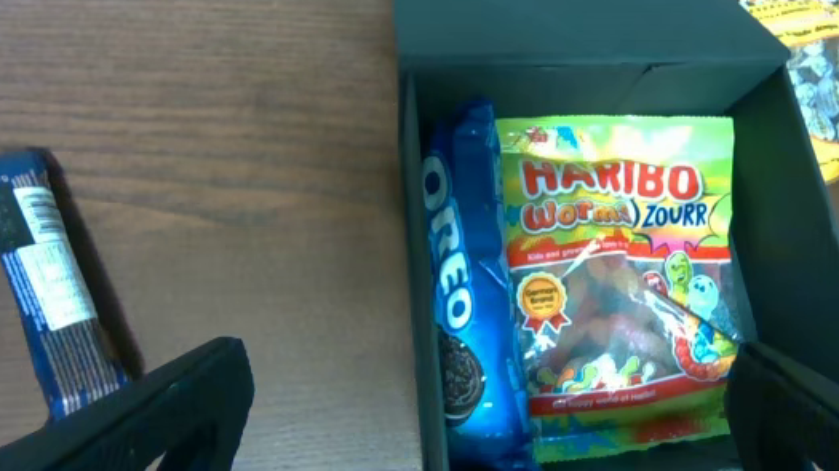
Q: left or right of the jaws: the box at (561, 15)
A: Right.
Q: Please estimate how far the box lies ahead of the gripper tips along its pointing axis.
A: 0.215 metres.
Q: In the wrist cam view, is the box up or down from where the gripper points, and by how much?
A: Up 0.032 metres.
